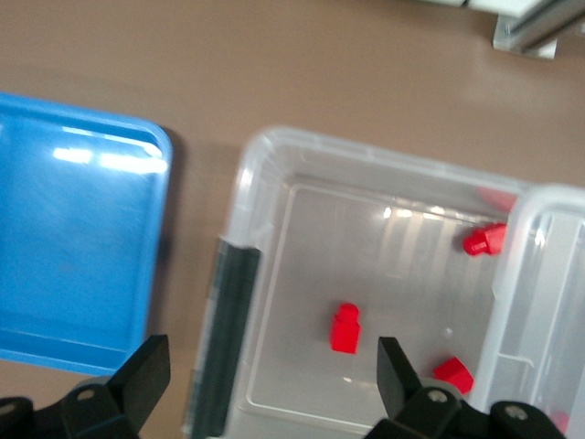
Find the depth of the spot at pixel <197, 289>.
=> The depth is 18.5 in.
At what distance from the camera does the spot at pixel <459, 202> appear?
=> It's 15.9 in away.
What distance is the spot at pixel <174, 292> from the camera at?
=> Its depth is about 18.5 in.
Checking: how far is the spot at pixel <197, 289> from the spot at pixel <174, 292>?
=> Somewhere around 1.3 in.
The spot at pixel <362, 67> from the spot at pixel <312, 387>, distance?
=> ~16.8 in
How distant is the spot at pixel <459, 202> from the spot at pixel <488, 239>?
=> Roughly 2.7 in in a straight line.
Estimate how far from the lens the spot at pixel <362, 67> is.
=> Roughly 17.6 in from the viewpoint.
